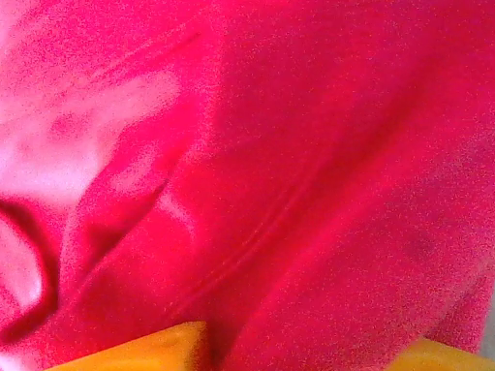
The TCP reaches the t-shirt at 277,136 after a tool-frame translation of 0.00 m to the right, 0.05 m up and 0.01 m forward.
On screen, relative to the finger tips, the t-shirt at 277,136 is higher.
